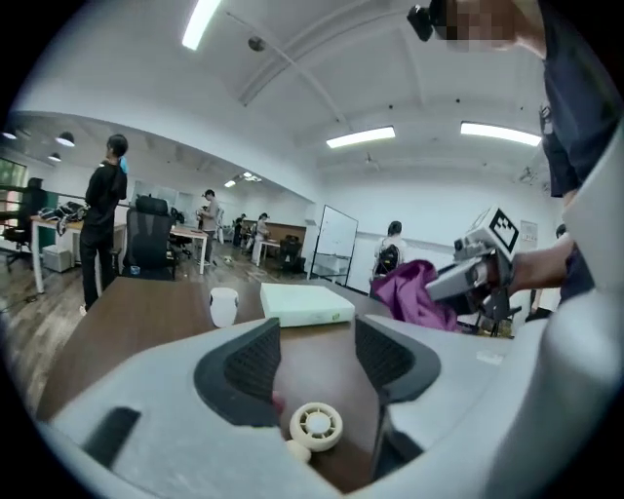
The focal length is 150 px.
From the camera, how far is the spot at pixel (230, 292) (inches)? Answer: It's 14.7 in away.
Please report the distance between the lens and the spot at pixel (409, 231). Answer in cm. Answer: Around 279.5 cm.
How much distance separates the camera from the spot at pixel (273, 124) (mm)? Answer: Approximately 2668 mm.
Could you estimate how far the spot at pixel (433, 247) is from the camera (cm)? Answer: The spot at pixel (433, 247) sits about 250.1 cm away.
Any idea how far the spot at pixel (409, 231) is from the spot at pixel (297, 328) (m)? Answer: Close to 3.160 m.
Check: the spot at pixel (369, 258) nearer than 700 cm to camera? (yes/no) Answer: Yes.
